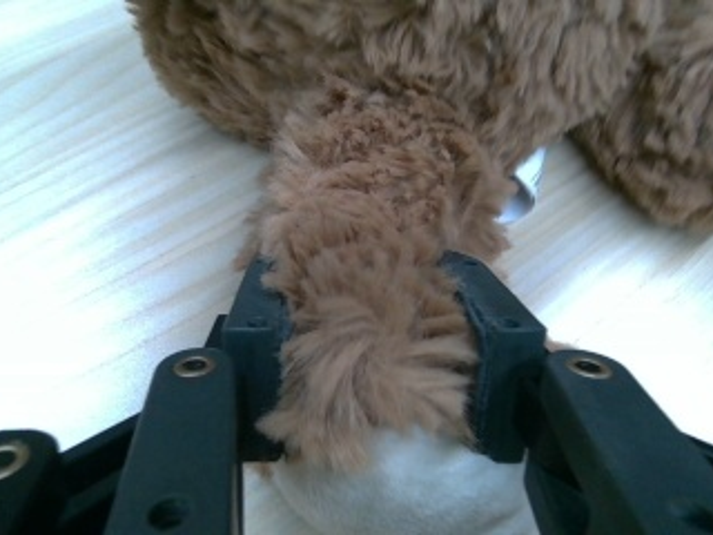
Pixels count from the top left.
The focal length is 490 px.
Query: How much greater is the camera distance to the point at 157,141 than to the point at 67,253?
a: 0.2 cm
b: 1.0 cm
c: 2.1 cm
d: 0.5 cm
Result: c
Query: How far is the point at 310,286 away from the point at 640,183?
a: 5.7 cm
b: 10.9 cm
Result: b
Query: Of the two, the point at 292,308 and the point at 640,183, which one is farther back?
a: the point at 292,308
b: the point at 640,183
Result: b
Query: Between the point at 292,308 and the point at 437,384, how far is it?
a: 12.1 cm
b: 4.4 cm
c: 7.3 cm
d: 2.6 cm
Result: d
Query: What's the z-distance of the point at 65,478 from the camera?
a: 3.9 cm
b: 13.7 cm
c: 9.0 cm
d: 5.9 cm
Result: d
Query: What distance separates the point at 310,286 from the camera?
a: 5.3 cm
b: 8.0 cm
Result: b
Query: Q: distance between the point at 157,141 and the point at 65,478?
a: 7.5 cm
b: 4.5 cm
c: 12.4 cm
Result: c
Query: Depth estimate for the point at 437,384, please.
a: 7.7 cm
b: 14.4 cm
Result: a
